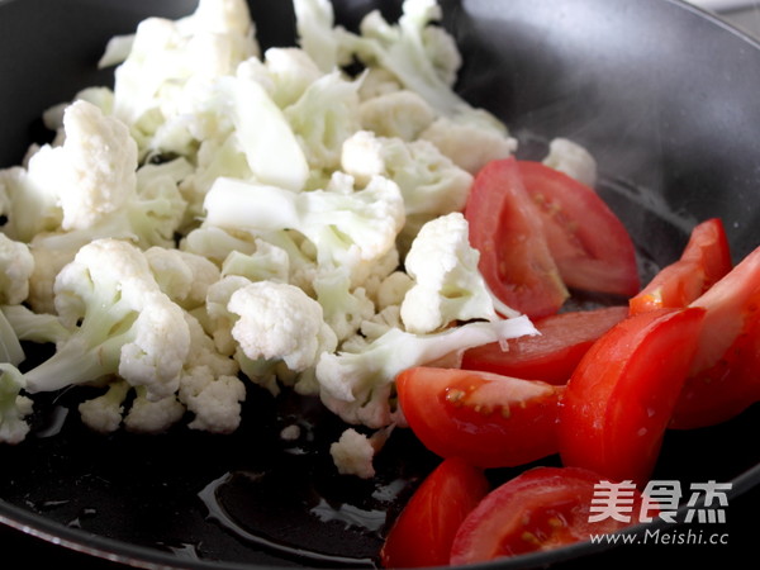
For the cauliflower seen at x=392, y=357 versus the red tomato wedge seen at x=533, y=516, closer to the camera is the red tomato wedge.
The distance from the camera to the spot at pixel x=527, y=151 is 539 millimetres.
A string stretched from the red tomato wedge seen at x=533, y=516 to the cauliflower seen at x=392, y=357 would measure 78 millimetres.
